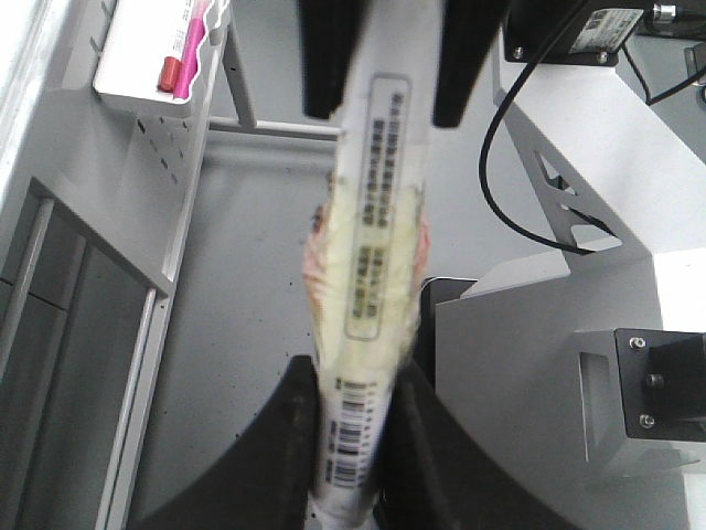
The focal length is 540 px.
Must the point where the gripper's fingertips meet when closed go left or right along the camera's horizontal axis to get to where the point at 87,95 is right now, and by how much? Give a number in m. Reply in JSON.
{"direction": "left", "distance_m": 0.227}

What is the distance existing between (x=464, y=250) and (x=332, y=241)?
1093mm

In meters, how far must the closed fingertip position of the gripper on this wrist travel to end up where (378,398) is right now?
0.02

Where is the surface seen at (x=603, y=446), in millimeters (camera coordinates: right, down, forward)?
(190, 155, 417)

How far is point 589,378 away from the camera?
520 millimetres

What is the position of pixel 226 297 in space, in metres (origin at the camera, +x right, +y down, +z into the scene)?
(-0.260, 0.111, 1.113)

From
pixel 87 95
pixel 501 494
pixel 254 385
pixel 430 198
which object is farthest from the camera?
pixel 430 198

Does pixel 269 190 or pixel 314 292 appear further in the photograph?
pixel 269 190

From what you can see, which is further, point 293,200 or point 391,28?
point 293,200

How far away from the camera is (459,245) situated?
1157 millimetres

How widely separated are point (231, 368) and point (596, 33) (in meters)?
0.87

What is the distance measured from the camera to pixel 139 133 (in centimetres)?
58.3

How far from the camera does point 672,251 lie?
0.45 metres

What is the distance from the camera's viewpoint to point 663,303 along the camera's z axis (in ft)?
1.45

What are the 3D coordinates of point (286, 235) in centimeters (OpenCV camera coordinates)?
(-14.5, -1.6, 116.7)

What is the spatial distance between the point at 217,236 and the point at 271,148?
242 millimetres

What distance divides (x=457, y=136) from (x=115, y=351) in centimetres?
85.3

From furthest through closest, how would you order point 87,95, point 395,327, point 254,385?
point 254,385 > point 87,95 > point 395,327

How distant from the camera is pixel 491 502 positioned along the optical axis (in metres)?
0.07

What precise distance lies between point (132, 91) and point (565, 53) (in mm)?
366

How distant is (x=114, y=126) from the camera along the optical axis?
52.1cm

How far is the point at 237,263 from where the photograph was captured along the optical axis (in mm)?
1140

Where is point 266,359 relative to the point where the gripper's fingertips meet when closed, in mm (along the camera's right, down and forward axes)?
(-172, 196, 957)

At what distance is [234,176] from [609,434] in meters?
0.98

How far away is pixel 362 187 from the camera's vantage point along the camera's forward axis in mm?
85

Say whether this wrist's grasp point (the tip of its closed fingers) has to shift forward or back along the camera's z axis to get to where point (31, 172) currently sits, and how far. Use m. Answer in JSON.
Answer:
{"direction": "forward", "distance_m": 0.261}

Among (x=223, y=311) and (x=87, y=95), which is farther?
(x=223, y=311)
